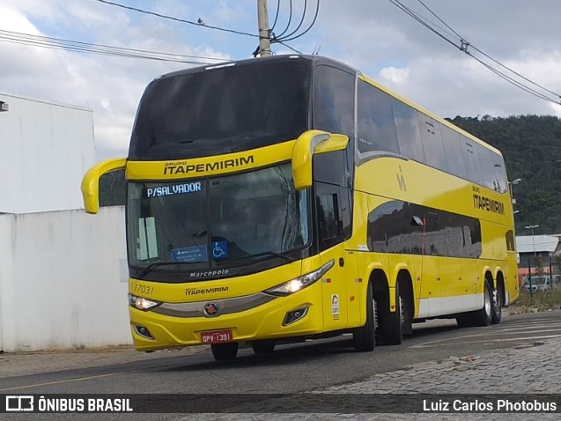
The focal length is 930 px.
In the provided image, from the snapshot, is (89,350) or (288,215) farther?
(89,350)

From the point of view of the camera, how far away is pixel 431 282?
709 inches

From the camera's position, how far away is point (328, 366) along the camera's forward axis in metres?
12.4

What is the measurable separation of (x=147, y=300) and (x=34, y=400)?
284 centimetres

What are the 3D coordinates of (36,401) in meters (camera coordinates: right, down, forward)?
(-2.67, 2.09, 10.21)

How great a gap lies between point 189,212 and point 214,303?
4.43ft

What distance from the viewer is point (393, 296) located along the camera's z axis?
15476 mm

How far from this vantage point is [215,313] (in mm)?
12461

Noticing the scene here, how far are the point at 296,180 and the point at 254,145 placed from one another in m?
1.12

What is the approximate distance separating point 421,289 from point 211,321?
594cm

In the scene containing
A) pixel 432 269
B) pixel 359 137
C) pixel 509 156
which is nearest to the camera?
pixel 359 137

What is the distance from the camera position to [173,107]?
13.6 m

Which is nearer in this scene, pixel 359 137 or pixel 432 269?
pixel 359 137

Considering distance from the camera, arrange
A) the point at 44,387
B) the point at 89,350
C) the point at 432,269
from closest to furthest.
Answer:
the point at 44,387 → the point at 432,269 → the point at 89,350

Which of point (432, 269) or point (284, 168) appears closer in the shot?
point (284, 168)

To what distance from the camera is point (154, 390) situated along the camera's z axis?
10.5 metres

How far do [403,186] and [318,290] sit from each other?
15.7ft

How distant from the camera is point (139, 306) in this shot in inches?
511

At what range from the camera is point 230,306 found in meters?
12.4

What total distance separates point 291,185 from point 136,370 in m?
4.15

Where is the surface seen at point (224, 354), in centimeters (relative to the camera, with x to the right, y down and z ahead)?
(-95, 241, 1564)

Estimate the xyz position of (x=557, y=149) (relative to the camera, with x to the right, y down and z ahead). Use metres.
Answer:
(20.61, -4.56, 69.49)

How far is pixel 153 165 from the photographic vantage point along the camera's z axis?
522 inches
